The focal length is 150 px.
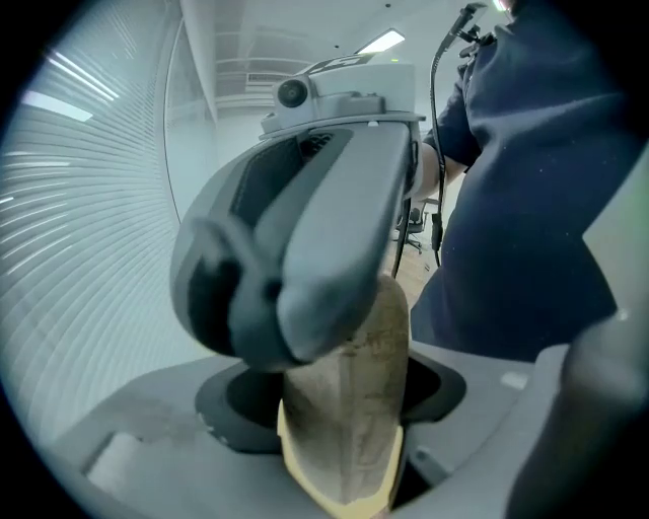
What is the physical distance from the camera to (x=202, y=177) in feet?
3.218

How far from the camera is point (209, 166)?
3.870ft

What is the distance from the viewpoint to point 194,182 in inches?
31.74

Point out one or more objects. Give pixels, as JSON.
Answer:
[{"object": "tan glasses case", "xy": [350, 426]}]
